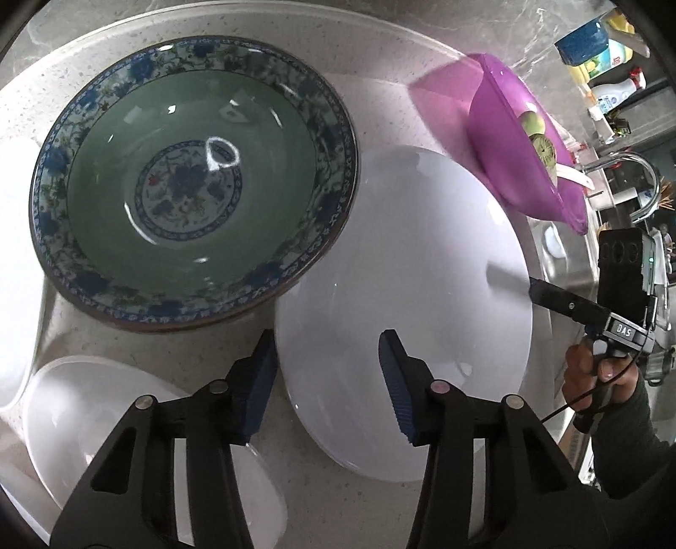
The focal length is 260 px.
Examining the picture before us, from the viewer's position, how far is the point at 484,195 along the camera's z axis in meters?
0.180

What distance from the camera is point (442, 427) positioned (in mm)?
58

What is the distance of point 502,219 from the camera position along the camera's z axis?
18.4 centimetres

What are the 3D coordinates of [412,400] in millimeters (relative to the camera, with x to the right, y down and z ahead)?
(24, 38, 67)

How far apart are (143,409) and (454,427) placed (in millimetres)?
94

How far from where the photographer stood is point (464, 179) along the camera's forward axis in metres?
0.173

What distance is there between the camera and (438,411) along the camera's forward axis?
6.3 centimetres

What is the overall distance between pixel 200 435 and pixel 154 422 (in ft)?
0.066

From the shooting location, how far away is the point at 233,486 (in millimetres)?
41

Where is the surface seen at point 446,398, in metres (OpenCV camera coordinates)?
(0.035, 0.038, 0.066)

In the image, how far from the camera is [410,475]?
0.109 metres

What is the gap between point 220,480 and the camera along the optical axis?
0.040m

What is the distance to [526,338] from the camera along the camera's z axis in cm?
16.9

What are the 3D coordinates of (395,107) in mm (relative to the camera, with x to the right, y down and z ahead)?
(62, -157, 207)
